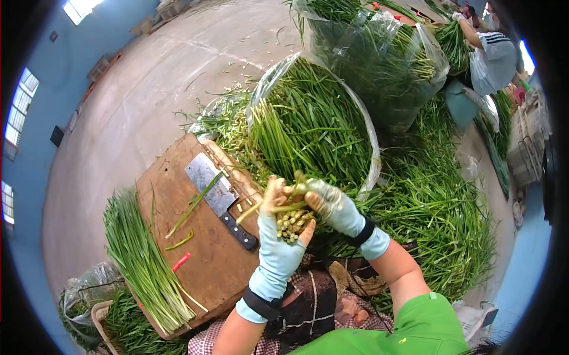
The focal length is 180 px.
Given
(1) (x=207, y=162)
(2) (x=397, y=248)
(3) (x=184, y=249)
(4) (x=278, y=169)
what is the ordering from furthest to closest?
1. (4) (x=278, y=169)
2. (1) (x=207, y=162)
3. (3) (x=184, y=249)
4. (2) (x=397, y=248)

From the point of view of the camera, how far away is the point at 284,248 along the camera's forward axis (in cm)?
23.6

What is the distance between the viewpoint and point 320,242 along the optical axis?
55.8 centimetres

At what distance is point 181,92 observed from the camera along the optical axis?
3.609ft

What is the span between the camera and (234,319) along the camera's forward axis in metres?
0.218

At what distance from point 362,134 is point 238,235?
0.534m

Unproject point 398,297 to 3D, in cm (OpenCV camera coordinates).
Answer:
(20.7, 20.4, 21.3)

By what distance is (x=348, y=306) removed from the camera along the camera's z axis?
12.59 inches

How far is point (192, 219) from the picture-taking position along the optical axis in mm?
395

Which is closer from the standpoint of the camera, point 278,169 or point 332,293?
point 332,293

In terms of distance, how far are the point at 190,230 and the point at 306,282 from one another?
29.0 centimetres

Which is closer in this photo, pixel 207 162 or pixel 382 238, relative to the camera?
pixel 382 238

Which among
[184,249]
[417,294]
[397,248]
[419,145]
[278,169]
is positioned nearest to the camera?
[417,294]

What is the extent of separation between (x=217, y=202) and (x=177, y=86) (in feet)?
4.164

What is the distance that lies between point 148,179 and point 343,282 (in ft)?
2.053

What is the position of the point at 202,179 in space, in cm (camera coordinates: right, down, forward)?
(-18.9, 0.0, 41.9)

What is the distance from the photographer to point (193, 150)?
17.91 inches

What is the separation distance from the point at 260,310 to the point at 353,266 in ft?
1.305

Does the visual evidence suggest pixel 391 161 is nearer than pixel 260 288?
No

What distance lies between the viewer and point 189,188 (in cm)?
42.2

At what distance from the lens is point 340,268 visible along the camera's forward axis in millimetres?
462

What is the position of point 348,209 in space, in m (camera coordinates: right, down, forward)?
(0.111, 0.048, 0.276)

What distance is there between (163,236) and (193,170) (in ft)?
0.649
